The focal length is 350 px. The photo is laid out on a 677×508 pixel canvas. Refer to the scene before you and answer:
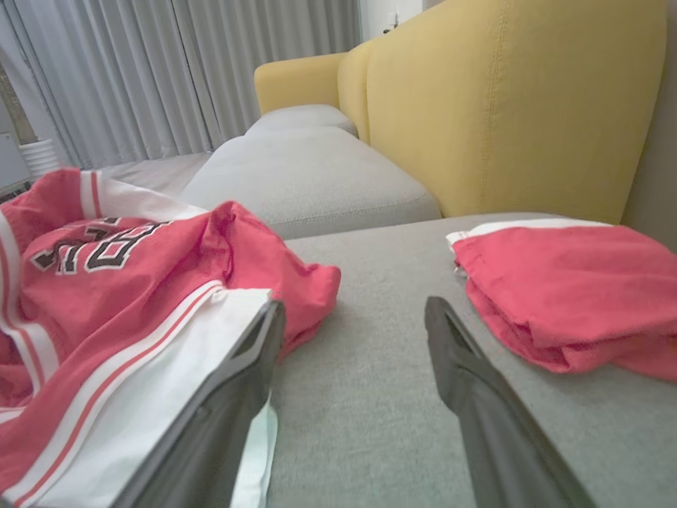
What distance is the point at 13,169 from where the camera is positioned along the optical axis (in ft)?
7.97

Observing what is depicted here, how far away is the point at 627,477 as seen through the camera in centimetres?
14.9

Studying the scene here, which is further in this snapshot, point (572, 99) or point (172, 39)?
point (172, 39)

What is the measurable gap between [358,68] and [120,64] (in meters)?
2.72

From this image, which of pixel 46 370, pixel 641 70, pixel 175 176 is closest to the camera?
pixel 46 370

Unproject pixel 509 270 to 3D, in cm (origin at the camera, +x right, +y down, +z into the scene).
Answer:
(12.8, 1.2, 25.5)

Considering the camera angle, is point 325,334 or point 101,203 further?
point 101,203

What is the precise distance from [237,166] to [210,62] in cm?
299.3

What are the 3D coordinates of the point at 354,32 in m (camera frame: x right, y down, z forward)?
(0.149, -2.031, 3.334)

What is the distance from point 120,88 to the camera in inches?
130.82

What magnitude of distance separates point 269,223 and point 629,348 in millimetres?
541

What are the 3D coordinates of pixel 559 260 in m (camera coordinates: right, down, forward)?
(0.163, 0.005, 0.249)

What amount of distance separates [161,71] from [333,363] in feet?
12.66

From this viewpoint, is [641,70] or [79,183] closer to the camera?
[79,183]

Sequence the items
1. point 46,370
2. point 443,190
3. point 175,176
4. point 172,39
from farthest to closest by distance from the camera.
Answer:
point 172,39, point 175,176, point 443,190, point 46,370

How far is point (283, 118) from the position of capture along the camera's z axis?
2136mm

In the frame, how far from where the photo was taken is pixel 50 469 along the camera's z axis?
6.88 inches

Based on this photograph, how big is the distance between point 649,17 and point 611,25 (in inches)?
2.55

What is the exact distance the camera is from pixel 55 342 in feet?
0.75

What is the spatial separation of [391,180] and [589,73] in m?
0.36

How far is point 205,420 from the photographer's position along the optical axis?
2.64 inches

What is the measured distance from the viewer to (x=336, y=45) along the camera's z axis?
3.36m

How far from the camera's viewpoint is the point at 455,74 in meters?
0.60
